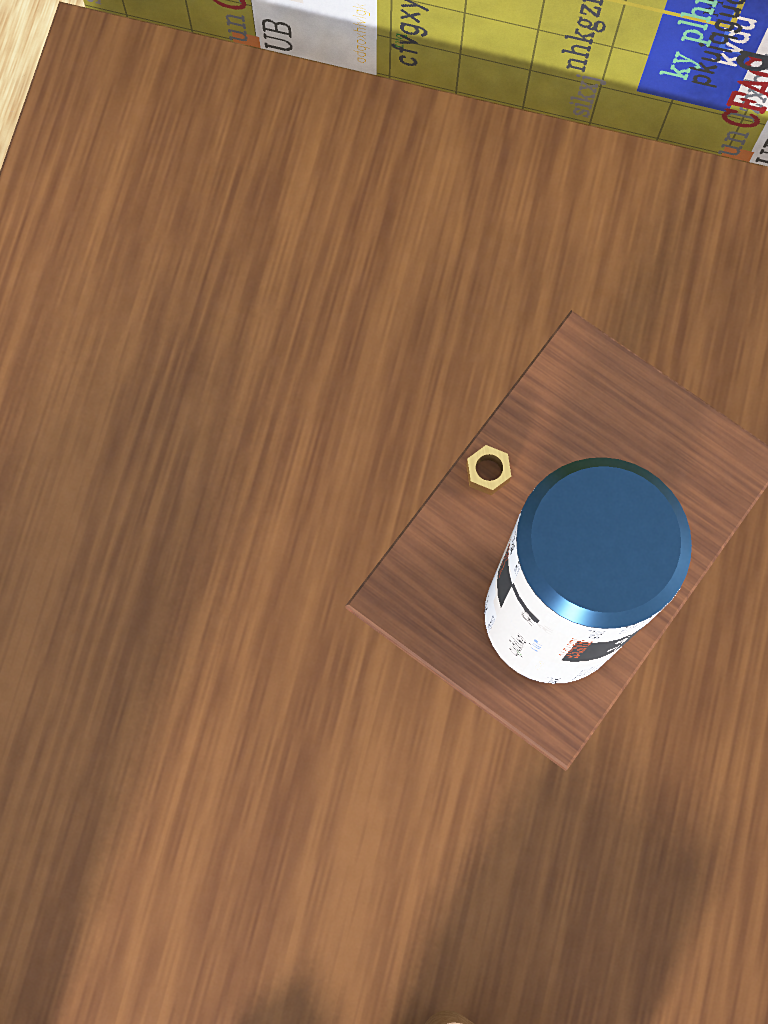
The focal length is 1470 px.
Along the camera's viewing axis, the can near [586, 568] is 437 millimetres out.
To fit around the nut near [494, 457], the fingers should spread 18 millimetres.
Looking through the camera, the nut near [494, 457] is about 579 millimetres away.
